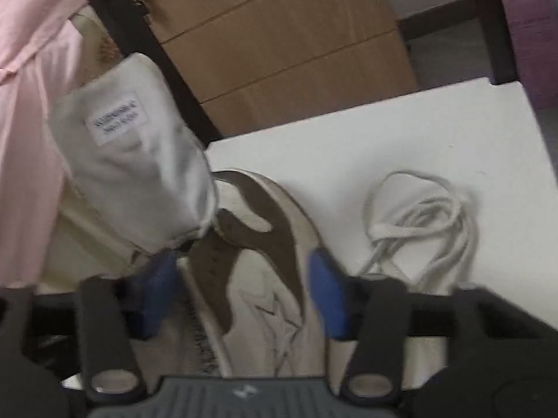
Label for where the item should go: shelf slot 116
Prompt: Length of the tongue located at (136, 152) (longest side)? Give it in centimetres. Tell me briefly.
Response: Roughly 10 centimetres.

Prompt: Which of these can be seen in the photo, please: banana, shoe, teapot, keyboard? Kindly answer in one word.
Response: Shoe

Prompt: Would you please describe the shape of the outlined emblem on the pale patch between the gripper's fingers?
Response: It is shaped like a star with pointed arms.

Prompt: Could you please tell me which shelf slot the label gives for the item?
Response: Shelf slot 116

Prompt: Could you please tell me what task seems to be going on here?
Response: The gripper seems to be handling a shoe whose lace has been taken out, perhaps to lace it.

